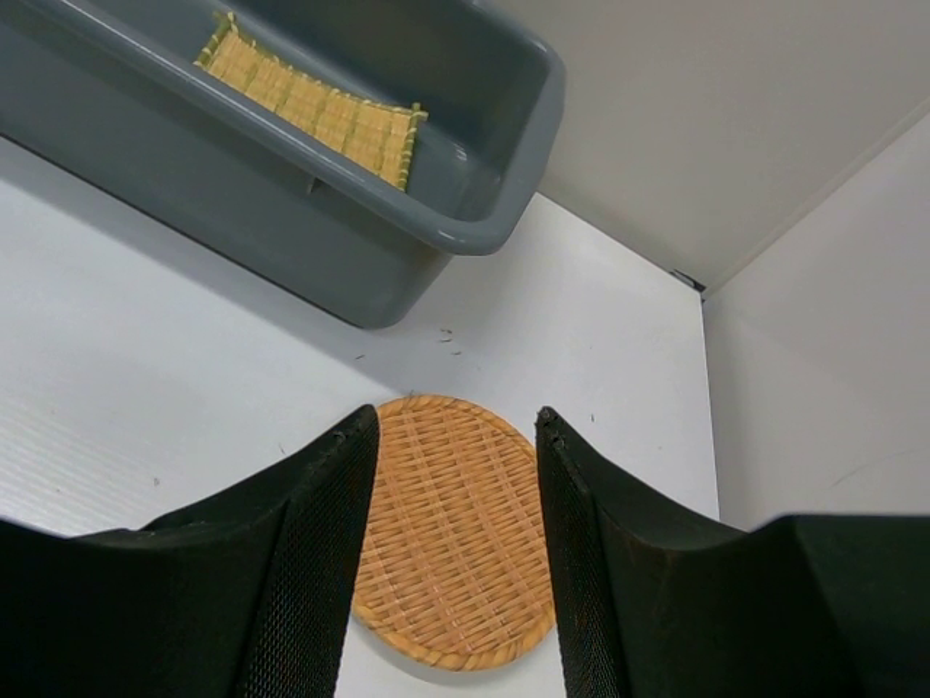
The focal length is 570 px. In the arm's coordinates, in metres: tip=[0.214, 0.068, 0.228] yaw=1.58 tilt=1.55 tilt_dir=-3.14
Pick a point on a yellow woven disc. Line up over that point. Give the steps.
Yellow woven disc: pixel (454, 589)
Where the gripper would land: (290, 612)
Gap right in the picture ≈ 0.092 m
Gap up in the picture ≈ 0.021 m
Picture right, in the arm's axes = (cos(yaw), sin(yaw)) = (cos(1.58), sin(1.58)) = (-0.009, 1.000)
Picture up, in the arm's axes = (-sin(yaw), cos(yaw)) = (-1.000, -0.009)
Move = gap right × picture right + gap up × picture up = 0.092 × (-0.009, 1.000) + 0.021 × (-1.000, -0.009) = (-0.022, 0.092) m
Goal = tip + move = (0.214, 0.068) + (-0.022, 0.092) = (0.192, 0.160) m
Length of the move = √((-0.022)² + 0.092²) = 0.095 m
Lined up already (within 0.02 m)? 0.095 ≥ 0.02, so no
